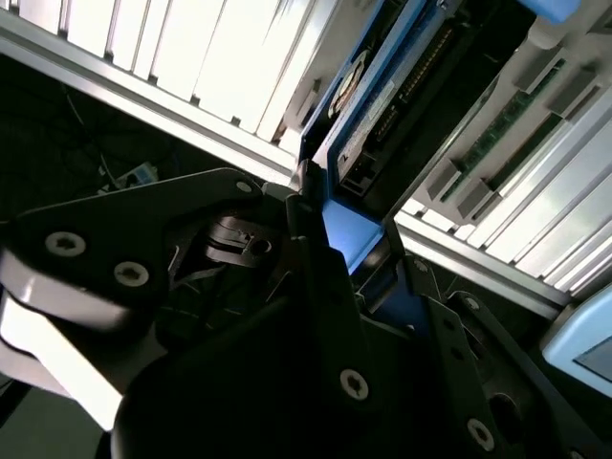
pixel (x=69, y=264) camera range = 65mm.
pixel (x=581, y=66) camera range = 288mm.
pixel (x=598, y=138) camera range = 327mm.
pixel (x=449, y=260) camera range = 404mm.
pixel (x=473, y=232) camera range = 385mm.
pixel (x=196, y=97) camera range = 337mm.
